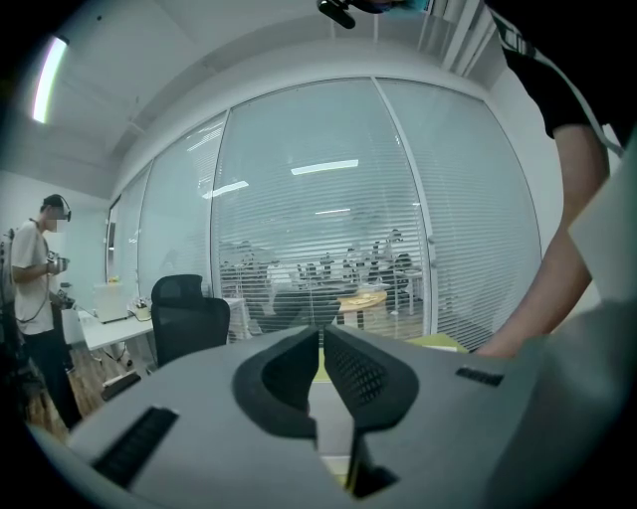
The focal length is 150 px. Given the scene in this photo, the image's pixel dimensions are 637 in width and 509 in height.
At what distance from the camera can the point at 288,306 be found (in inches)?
26.15

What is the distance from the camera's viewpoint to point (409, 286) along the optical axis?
0.59 metres

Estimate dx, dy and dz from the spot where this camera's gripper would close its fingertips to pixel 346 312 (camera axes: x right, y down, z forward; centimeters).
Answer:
(11.5, 20.8, 51.6)

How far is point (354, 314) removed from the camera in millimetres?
621

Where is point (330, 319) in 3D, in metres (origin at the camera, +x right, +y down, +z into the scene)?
(0.054, 0.297, 0.634)

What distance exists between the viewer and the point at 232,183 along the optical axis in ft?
2.38

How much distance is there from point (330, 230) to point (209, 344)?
31.24 inches

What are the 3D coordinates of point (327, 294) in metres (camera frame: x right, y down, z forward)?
(0.040, 0.182, 0.640)

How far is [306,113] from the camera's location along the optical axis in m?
0.69

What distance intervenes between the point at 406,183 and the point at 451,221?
0.917ft

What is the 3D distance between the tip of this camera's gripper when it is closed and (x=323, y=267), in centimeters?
53.5

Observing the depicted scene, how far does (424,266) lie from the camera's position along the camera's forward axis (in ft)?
1.89

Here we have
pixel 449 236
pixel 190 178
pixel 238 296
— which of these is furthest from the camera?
pixel 190 178

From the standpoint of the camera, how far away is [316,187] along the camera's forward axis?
25.93 inches

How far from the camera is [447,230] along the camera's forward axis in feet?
1.85

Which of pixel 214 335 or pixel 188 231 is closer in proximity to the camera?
pixel 214 335

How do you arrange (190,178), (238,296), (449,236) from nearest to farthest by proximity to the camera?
(449,236), (238,296), (190,178)

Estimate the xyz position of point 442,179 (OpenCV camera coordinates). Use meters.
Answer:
(0.611, -0.367, 0.573)

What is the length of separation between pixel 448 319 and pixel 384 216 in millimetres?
575

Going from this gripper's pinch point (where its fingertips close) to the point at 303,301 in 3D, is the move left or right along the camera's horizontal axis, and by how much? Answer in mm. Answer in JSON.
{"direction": "left", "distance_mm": 79}

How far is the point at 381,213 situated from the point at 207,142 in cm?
124.9

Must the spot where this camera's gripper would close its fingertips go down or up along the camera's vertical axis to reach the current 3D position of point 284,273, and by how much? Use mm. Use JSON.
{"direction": "down", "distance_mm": 41}

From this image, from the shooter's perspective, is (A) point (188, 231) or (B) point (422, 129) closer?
(B) point (422, 129)

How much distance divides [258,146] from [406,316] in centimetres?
116.8

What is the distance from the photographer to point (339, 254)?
2.088 feet

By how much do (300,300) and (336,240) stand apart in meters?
0.32
